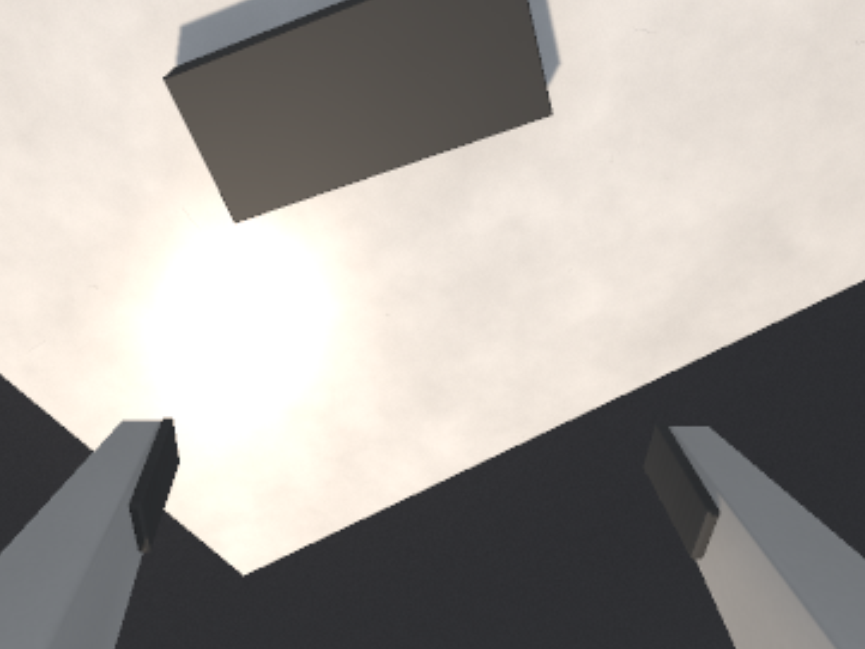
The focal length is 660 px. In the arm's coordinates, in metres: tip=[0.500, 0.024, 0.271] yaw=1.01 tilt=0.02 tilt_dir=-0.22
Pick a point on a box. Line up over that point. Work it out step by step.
Box: at (367, 82)
Spot straight below the gripper: (376, 121)
Offset right in the image ≈ -0.004 m
Offset up in the image ≈ 0.016 m
Image right, in the arm's axes = (cos(yaw), sin(yaw)) = (cos(1.01), sin(1.01)) = (0.532, 0.847)
Image up, in the arm's axes = (-sin(yaw), cos(yaw)) = (-0.847, 0.532)
Move = offset right × image right + offset up × image up = -0.004 × (0.532, 0.847) + 0.016 × (-0.847, 0.532) = (-0.016, 0.005) m
Target = tip + move = (0.500, 0.024) + (-0.016, 0.005) = (0.484, 0.029) m
Distance to move = √((-0.016)² + 0.005²) = 0.017 m
Already lined up (within 0.02 m)? 0.017 < 0.02, so yes
